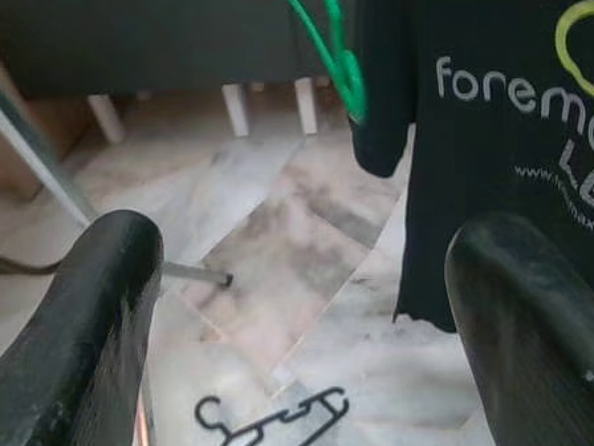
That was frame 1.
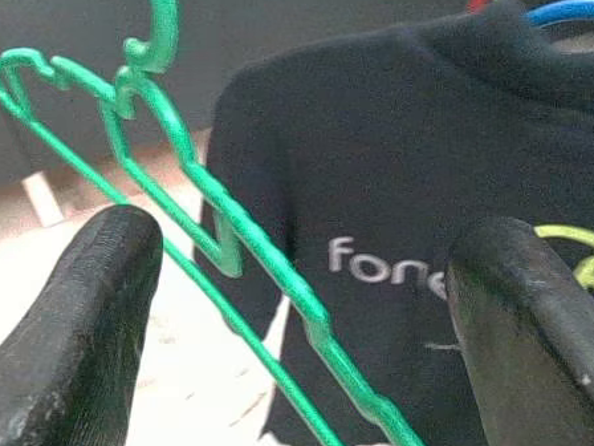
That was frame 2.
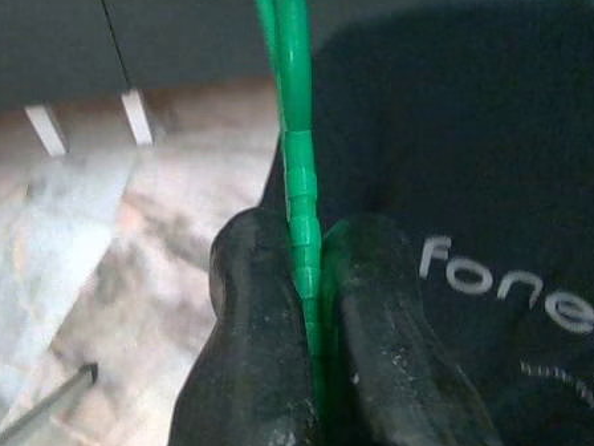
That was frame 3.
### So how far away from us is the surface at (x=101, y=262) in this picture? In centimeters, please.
93.8

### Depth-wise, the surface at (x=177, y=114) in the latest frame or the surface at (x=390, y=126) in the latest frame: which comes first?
surface at (x=390, y=126) in the latest frame

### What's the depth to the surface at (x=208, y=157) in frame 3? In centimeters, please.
110.2

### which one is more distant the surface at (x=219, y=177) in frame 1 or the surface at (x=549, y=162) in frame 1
surface at (x=219, y=177) in frame 1

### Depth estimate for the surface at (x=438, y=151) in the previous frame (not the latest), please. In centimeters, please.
26.6

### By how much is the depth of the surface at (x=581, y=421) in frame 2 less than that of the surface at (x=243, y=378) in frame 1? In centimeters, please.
81.1

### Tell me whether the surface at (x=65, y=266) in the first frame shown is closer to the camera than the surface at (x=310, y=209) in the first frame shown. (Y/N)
Y

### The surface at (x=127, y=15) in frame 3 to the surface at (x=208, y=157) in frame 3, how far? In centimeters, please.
36.8

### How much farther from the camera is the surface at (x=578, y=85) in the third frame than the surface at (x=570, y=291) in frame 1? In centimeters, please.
12.0

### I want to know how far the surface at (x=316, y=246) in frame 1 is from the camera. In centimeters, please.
107.5

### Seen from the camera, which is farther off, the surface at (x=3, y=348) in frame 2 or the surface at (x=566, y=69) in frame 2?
surface at (x=566, y=69) in frame 2

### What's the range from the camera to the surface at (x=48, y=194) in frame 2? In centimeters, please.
107.3

